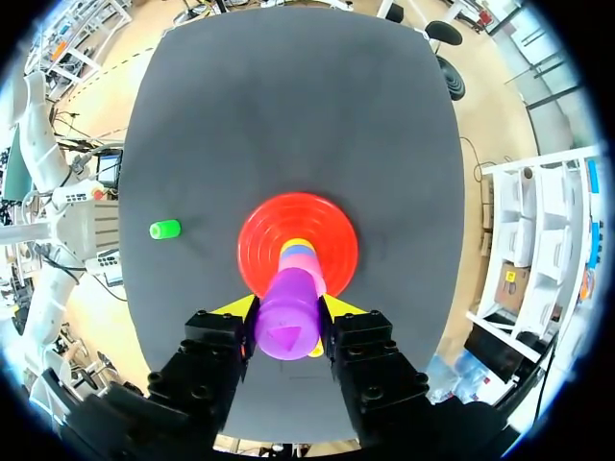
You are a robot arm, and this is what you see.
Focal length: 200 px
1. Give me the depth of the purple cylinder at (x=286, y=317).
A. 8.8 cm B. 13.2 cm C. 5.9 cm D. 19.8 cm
A
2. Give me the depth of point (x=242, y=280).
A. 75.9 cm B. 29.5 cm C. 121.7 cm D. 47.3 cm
B
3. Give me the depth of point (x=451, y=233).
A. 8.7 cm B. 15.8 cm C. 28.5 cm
C
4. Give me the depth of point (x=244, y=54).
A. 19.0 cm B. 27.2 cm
B
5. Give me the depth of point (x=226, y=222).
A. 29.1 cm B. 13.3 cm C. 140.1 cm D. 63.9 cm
A
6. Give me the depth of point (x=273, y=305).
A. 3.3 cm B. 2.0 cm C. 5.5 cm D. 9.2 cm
D
